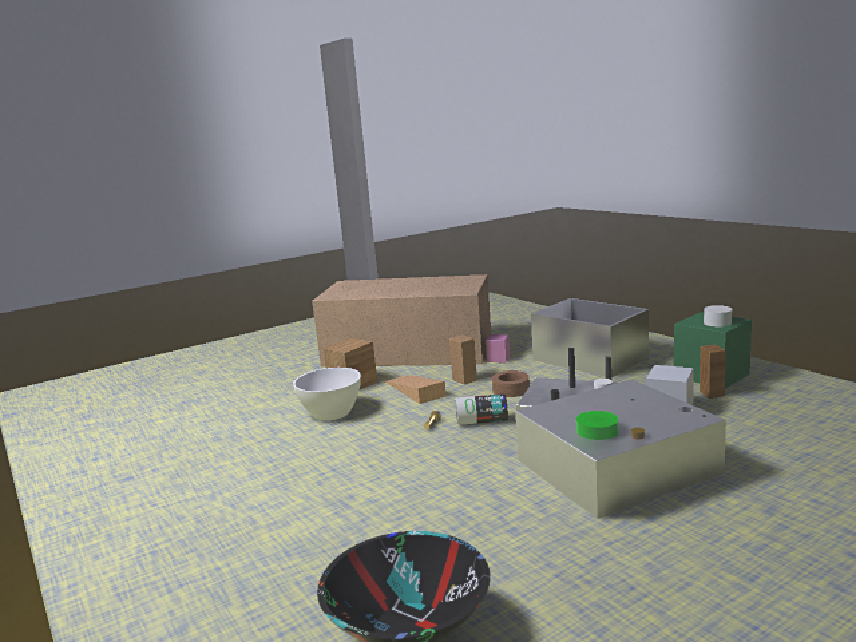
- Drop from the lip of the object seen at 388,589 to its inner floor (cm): 4.0 cm
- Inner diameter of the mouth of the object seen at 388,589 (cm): 11.7 cm
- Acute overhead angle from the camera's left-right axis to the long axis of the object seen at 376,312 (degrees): 11°
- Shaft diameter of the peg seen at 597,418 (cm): 4.0 cm
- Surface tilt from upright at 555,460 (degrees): 0°
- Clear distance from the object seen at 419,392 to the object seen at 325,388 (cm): 6.8 cm
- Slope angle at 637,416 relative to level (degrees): 0°
